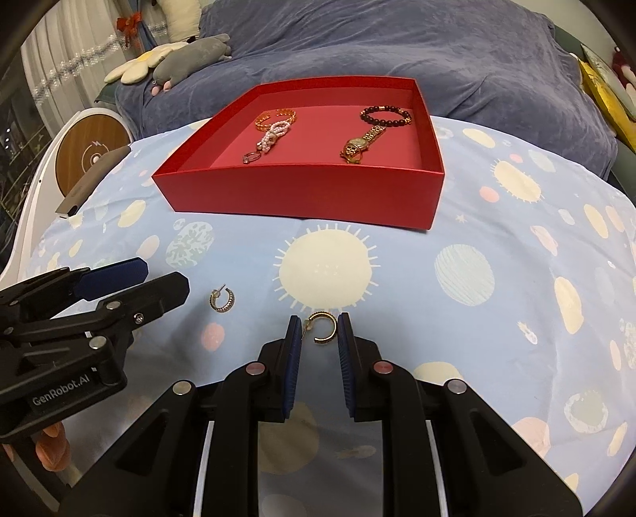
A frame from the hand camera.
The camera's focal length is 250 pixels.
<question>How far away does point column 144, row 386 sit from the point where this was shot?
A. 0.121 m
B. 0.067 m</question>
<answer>A.</answer>
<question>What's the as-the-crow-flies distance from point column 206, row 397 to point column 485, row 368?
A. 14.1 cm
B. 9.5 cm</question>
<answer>A.</answer>
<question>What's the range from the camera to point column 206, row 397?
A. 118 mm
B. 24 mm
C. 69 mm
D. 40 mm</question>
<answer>C.</answer>
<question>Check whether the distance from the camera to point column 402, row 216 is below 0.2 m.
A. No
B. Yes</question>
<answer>B.</answer>
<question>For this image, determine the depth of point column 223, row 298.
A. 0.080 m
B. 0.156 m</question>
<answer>B.</answer>
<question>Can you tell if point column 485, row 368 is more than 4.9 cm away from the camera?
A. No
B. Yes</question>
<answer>B.</answer>
